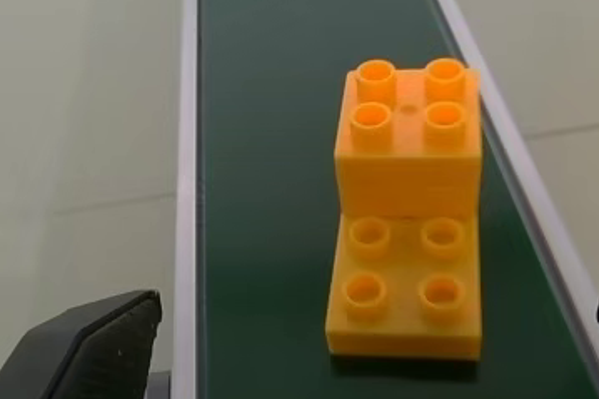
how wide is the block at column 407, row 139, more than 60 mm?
no

